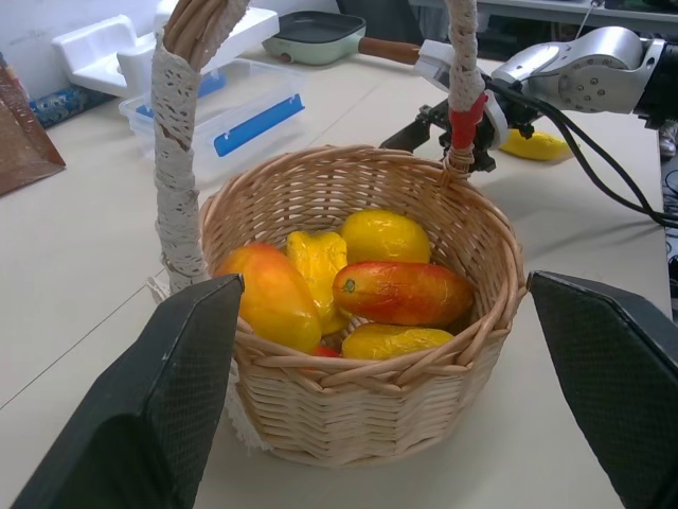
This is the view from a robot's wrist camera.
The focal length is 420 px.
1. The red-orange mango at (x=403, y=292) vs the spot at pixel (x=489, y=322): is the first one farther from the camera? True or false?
True
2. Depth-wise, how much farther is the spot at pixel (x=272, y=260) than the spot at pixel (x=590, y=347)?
Roughly 7.0 in
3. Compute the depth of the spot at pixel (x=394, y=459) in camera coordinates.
Roughly 10.0 in
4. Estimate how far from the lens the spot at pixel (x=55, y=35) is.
Roughly 26.6 in
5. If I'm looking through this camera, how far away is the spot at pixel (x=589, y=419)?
Roughly 3.0 in
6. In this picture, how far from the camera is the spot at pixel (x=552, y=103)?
Roughly 14.6 in
